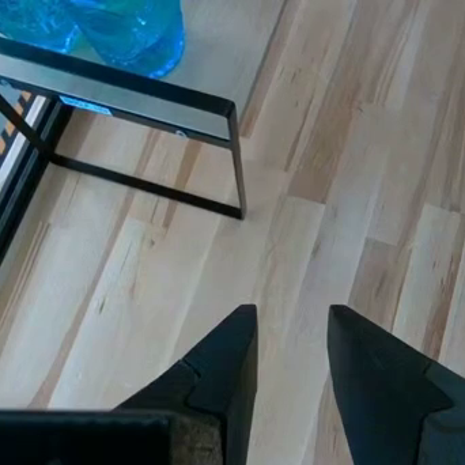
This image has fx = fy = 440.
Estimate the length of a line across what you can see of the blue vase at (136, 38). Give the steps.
Physical span ≈ 6.0 cm
Edge pixels: (87, 38), (184, 38)
Apparent span = 184 - 87 = 97 px
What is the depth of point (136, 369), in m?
0.386
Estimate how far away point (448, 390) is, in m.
0.065
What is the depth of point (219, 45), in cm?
29.5
